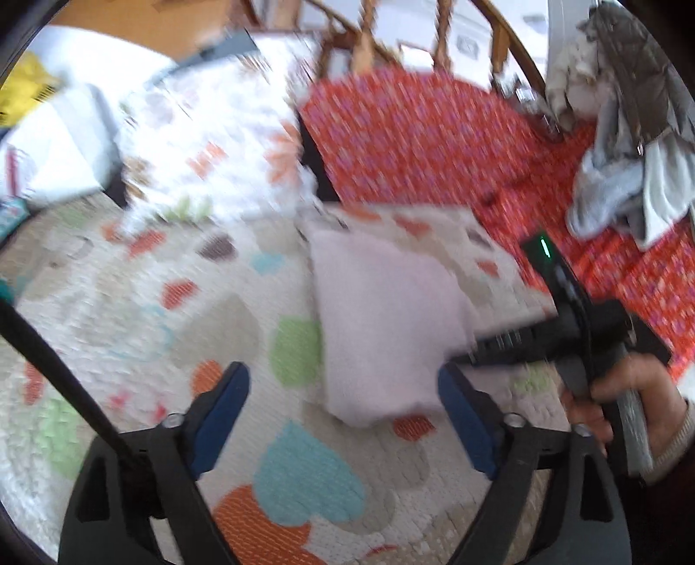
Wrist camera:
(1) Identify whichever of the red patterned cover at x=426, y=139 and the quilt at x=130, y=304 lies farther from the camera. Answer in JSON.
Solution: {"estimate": "red patterned cover"}
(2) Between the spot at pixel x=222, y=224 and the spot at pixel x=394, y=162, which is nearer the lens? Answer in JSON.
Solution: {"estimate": "spot at pixel x=222, y=224"}
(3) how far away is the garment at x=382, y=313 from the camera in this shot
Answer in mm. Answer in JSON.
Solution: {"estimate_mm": 270}
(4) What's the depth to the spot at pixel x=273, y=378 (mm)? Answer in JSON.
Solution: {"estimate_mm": 246}
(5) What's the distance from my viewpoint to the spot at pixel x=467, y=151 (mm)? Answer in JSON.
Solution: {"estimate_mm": 591}
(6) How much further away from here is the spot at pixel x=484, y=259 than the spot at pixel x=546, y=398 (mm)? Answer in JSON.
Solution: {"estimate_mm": 257}
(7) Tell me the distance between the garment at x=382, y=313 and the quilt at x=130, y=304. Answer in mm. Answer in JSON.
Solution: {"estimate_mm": 344}
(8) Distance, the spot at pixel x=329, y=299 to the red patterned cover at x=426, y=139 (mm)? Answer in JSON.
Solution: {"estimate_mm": 535}
